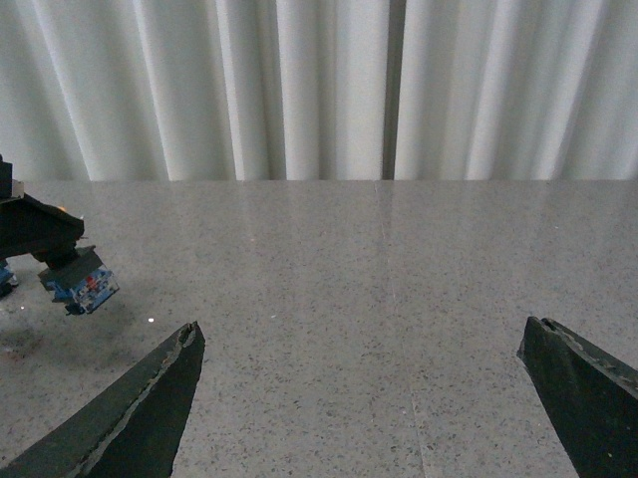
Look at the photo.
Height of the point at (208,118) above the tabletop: 9 centimeters
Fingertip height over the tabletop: 16 centimeters
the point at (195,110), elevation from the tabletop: 10 centimeters
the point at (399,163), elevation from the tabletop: 3 centimeters
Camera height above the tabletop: 23 centimeters
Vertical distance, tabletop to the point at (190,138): 6 centimeters
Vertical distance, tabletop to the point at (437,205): 0 centimeters
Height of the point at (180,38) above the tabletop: 20 centimeters
